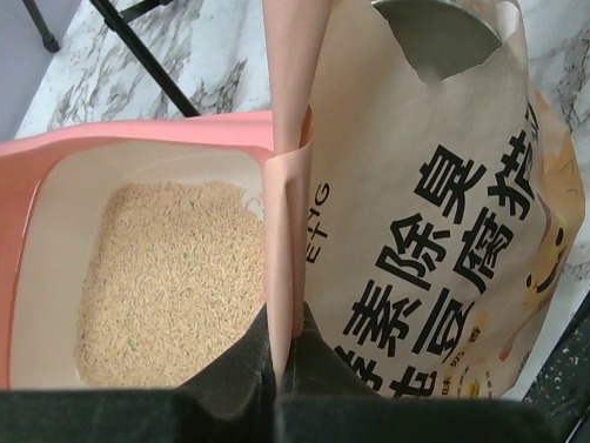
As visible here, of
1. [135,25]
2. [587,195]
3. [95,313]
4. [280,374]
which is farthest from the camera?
[135,25]

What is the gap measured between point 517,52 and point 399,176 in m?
0.06

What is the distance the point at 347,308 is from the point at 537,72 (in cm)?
29.7

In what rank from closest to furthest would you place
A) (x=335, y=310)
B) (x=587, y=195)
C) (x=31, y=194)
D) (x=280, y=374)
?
(x=280, y=374), (x=335, y=310), (x=587, y=195), (x=31, y=194)

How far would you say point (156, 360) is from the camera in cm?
44.4

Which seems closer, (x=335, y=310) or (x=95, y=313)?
(x=335, y=310)

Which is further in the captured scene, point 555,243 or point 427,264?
point 555,243

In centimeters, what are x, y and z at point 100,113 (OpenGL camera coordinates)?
(-24.3, 13.5, -59.0)

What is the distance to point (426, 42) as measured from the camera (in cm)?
16.2

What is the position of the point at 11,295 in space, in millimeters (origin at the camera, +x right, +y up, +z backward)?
(-277, -73, -450)

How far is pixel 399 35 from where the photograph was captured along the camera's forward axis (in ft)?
0.53

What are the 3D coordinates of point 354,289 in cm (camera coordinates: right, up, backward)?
(1.9, -2.2, -14.9)

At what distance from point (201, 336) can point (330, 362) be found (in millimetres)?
359

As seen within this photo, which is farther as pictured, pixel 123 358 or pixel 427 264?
pixel 123 358

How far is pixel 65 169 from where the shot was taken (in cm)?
45.8

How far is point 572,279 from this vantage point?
1.002ft

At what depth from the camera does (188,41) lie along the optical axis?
1.771 feet

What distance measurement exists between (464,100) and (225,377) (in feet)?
0.39

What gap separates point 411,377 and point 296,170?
0.346 feet

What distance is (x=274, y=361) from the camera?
0.299 ft

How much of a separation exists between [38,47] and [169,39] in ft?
0.77

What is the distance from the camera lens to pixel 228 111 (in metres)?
0.49

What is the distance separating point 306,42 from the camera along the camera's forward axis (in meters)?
0.08
